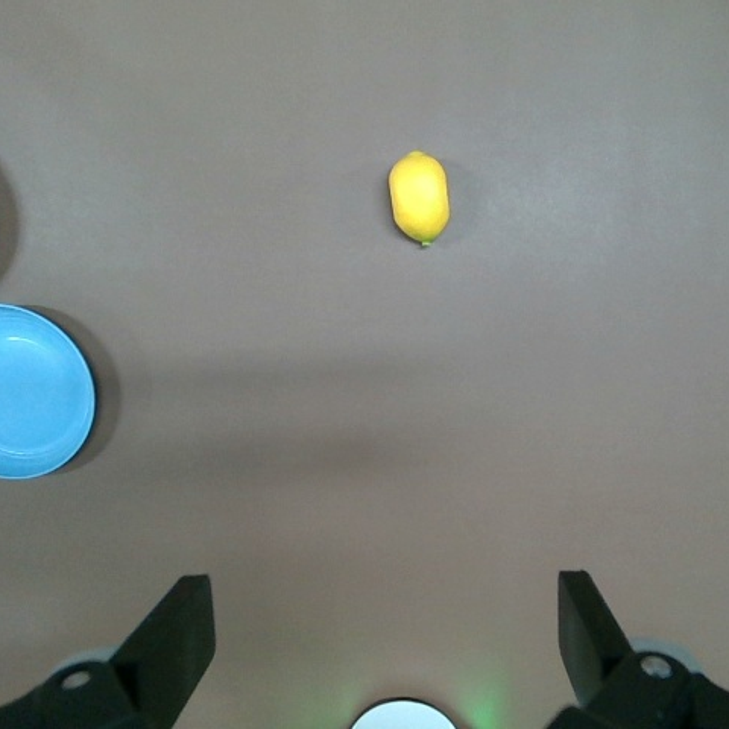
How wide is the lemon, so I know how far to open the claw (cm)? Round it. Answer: The physical width of the lemon comes out to 5 centimeters.
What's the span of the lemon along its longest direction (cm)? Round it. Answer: The maximum extent of the lemon is roughly 9 centimeters.
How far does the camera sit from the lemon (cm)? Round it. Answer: The distance from the camera to the lemon is 58 centimeters.
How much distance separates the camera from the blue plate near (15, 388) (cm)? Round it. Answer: The distance from the camera to the blue plate near (15, 388) is 66 centimeters.
